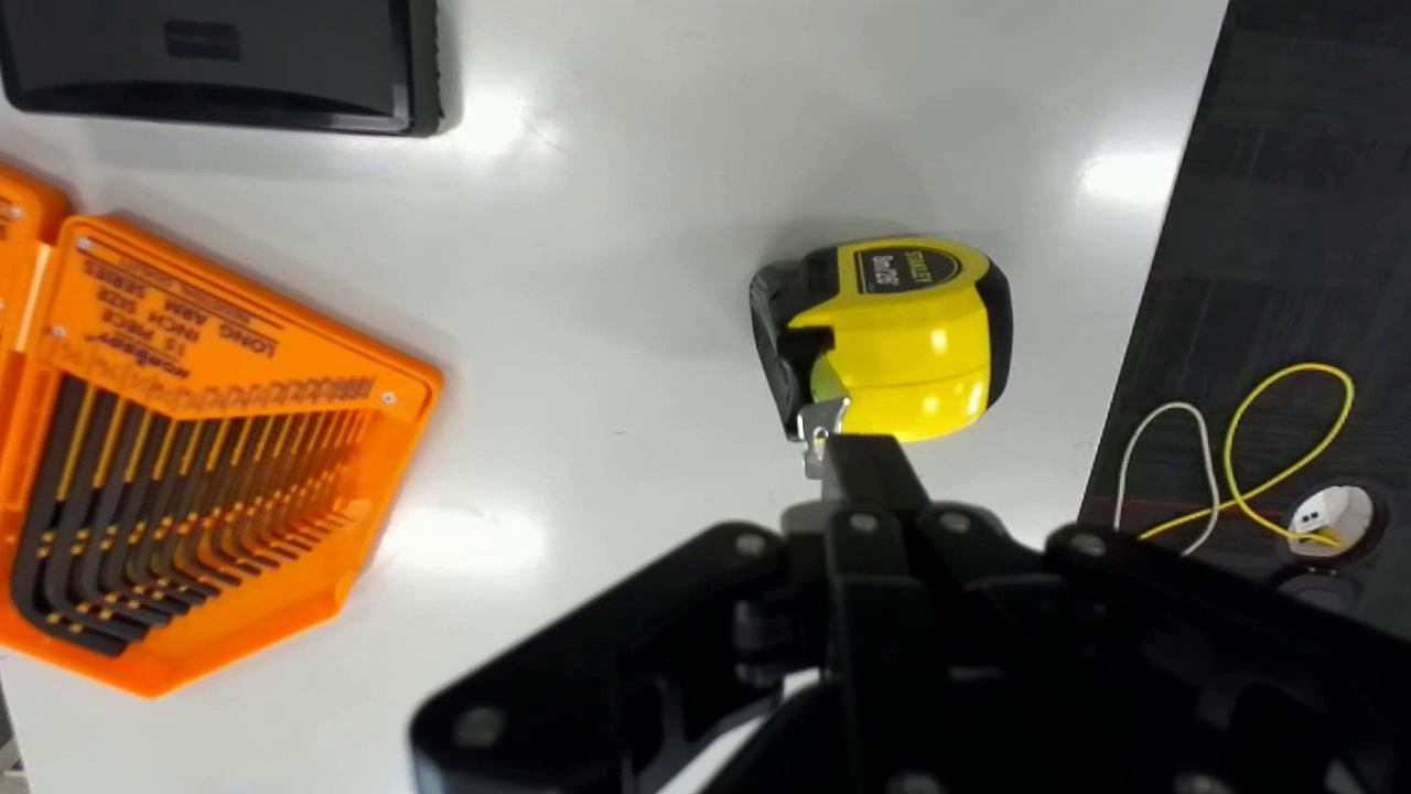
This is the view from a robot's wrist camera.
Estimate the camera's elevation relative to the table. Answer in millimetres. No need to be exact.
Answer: The camera is at 293 millimetres.
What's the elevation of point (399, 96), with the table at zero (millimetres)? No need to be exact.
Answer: It's 26 millimetres up.
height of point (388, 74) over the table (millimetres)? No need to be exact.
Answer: It's 26 millimetres up.
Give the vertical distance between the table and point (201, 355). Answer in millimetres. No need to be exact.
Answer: It's 17 millimetres up.
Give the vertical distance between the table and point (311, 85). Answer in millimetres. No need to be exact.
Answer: It's 27 millimetres up.
